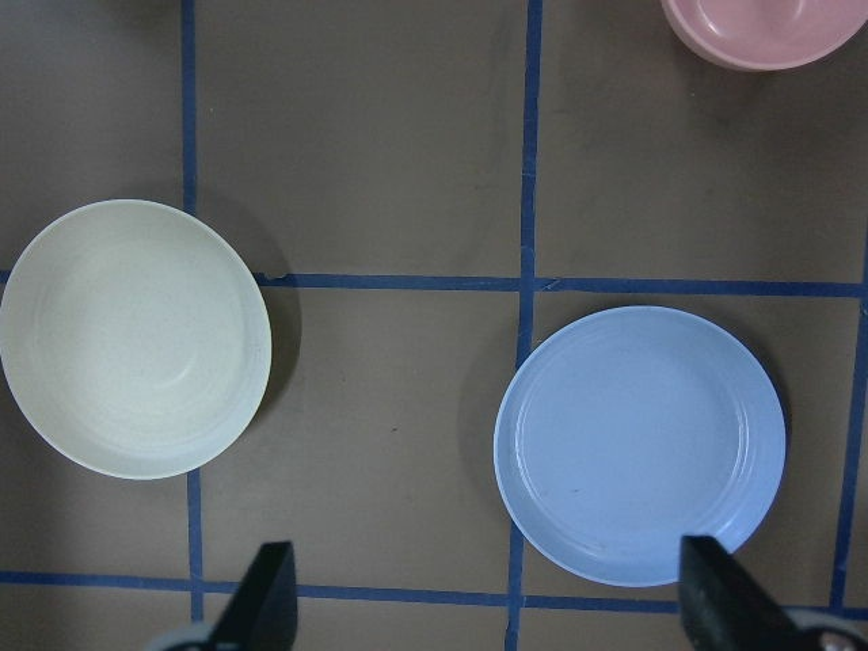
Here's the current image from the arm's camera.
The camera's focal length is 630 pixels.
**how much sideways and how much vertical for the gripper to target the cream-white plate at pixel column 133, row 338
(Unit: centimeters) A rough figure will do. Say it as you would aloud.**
twenty-four centimetres left; one centimetre up

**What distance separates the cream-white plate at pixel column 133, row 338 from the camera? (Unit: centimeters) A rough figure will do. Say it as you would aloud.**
forty-seven centimetres

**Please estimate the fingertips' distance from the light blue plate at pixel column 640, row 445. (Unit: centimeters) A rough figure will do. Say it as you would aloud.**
thirty-three centimetres

